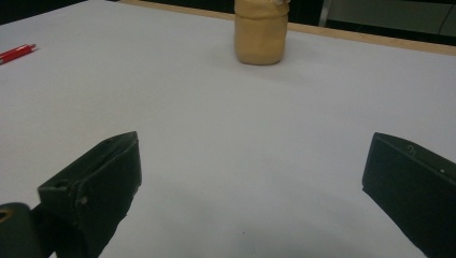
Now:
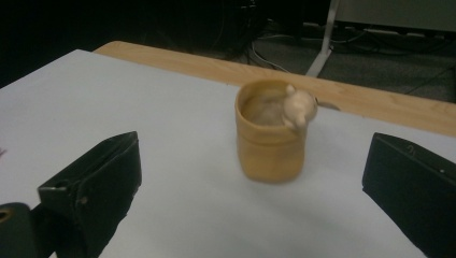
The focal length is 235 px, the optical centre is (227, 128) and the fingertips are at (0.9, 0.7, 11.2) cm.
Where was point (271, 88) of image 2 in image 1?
out of view
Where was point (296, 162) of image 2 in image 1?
[279, 42]
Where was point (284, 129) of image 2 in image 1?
[270, 3]
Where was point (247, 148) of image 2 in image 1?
[242, 27]
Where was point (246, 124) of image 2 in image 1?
[242, 0]
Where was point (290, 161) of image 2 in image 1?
[275, 40]
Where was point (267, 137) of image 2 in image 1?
[257, 10]
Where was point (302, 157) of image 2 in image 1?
[283, 44]
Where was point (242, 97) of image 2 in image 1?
out of view
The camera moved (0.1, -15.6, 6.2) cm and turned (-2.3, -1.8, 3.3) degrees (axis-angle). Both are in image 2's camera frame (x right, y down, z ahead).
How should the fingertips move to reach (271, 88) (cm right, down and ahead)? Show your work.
Match in image 1: out of view, so can't triangulate
Depth by eye ≈ 24.9 cm
Right of the camera = (x − centre x) × depth / focal length = (271 − 227) × 24.9 / 235 = 4.7 cm
Down from the camera = (y − centre y) × depth / focal length = (88 − 128) × 24.9 / 235 = -4.2 cm
From the fingertips = (right, down, depth) − fingertips = (4.7, -4.2, 24.9) − (0.9, 0.7, 11.2) = (3.8, -4.9, 13.7) cm
Between the fingers? no
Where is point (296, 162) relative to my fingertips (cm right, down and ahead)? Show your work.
Match in image 1: (279, 42)
Lens distortion: small
With the camera's turn undone = (279, 42) rotated by (2.3, 1.8, -3.3) degrees = (282, 27)
Shift in y = 27 − 162 = -135 px
Pixels from centre = 27 − 128 = -101 px
Depth = (focal length × move down − pixels from centre × move ahead) / shift = (235 × (-15.6) − (-101) × 6.2) / (-135) = (-3666 − (-626.2)) / (-135) = -3039.8 / (-135) = 22.5 cm
Right of the camera = (x − centre x) × depth / focal length = (296 − 227) × 22.5 / 235 = 6.6 cm
Down from the camera = (y − centre y) × depth / focal length = (162 − 128) × 22.5 / 235 = 3.3 cm
From the fingertips = (right, down, depth) − fingertips = (6.6, 3.3, 22.5) − (0.9, 0.7, 11.2) = (5.7, 2.6, 11.3) cm
Between the fingers? no
